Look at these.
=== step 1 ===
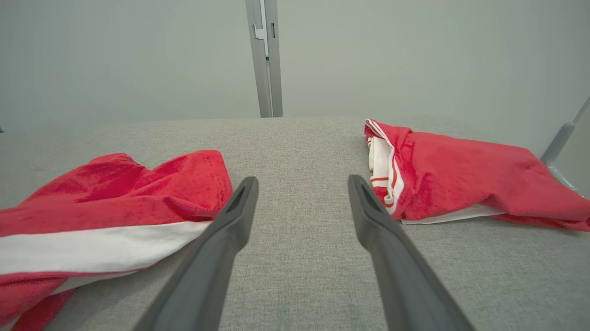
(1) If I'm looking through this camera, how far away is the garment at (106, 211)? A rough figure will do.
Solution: Approximately 7 inches.
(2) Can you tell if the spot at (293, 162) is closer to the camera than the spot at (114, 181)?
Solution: No
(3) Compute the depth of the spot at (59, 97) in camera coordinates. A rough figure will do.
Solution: About 28 inches from the camera.
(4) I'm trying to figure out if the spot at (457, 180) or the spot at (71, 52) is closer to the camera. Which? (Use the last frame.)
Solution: The spot at (457, 180) is closest.
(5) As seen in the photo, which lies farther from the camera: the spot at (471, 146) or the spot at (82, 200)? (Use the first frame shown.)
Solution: The spot at (471, 146) is the more distant one.
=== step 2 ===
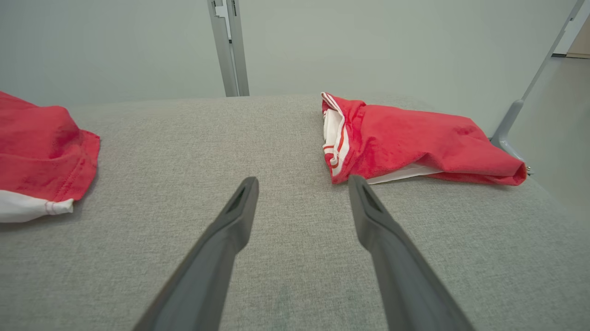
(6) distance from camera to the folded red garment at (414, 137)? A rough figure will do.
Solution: Close to 10 inches.
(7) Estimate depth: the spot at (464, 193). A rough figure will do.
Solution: I'd estimate 9 inches.
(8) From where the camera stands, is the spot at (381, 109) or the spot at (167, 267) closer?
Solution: The spot at (167, 267), by the look of it.
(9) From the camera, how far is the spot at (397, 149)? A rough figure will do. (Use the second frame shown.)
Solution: The spot at (397, 149) sits about 9 inches away.
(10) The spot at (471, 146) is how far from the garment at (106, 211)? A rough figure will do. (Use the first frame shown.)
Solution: My estimate is 15 inches.
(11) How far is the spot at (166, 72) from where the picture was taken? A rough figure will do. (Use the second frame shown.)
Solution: It's 26 inches away.
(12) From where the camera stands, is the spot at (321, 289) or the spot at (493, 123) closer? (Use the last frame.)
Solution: Looks like the spot at (321, 289).
